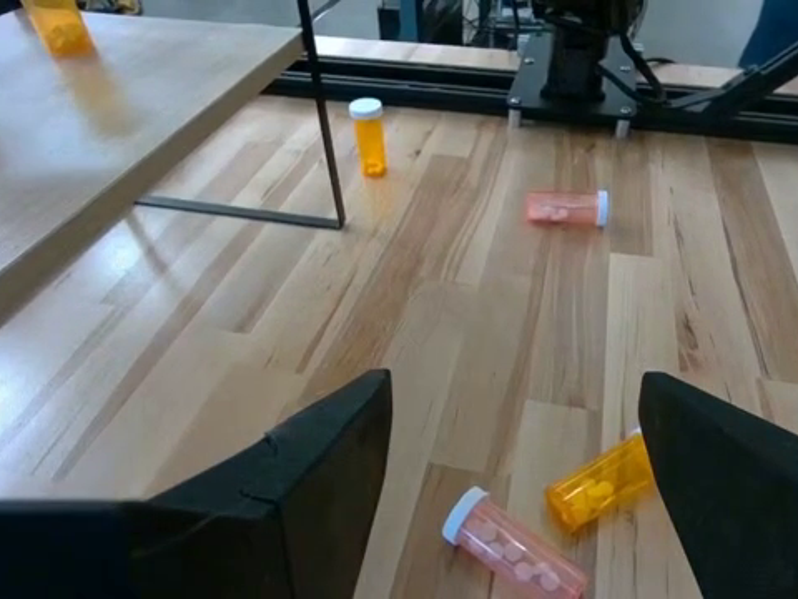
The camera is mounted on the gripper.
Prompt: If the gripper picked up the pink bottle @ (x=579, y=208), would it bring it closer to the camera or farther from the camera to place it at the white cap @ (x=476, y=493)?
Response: closer

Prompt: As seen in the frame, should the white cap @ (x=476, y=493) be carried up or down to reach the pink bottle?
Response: up

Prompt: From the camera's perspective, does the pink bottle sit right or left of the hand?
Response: right

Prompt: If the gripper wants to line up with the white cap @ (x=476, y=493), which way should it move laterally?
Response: left

